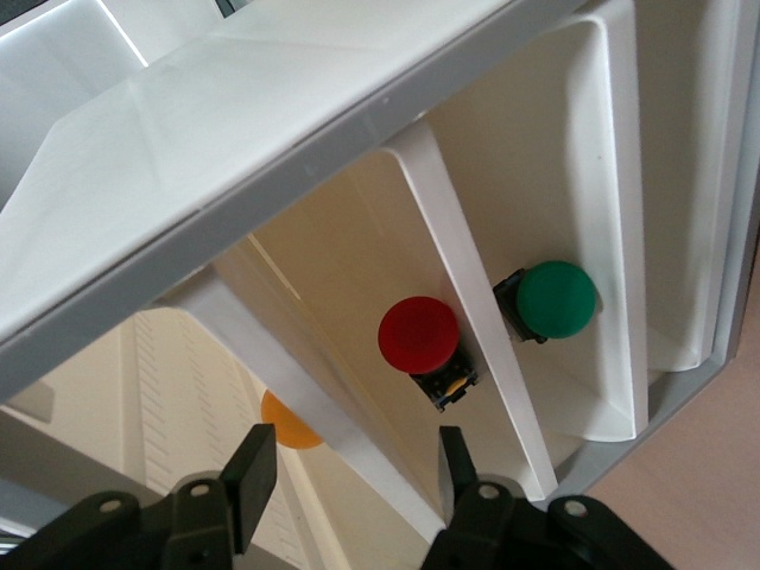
[request] What gripper opening do I need for the red button located at [418, 333]? Use inches.
[reply] about 1.5in
[request] I'm curious how wide the green button located at [555, 293] is. Use inches.
[reply] about 1.5in
[request] Please tell me the depth of the red button located at [418, 333] as seen from the camera. Use inches.
[reply] about 8.6in
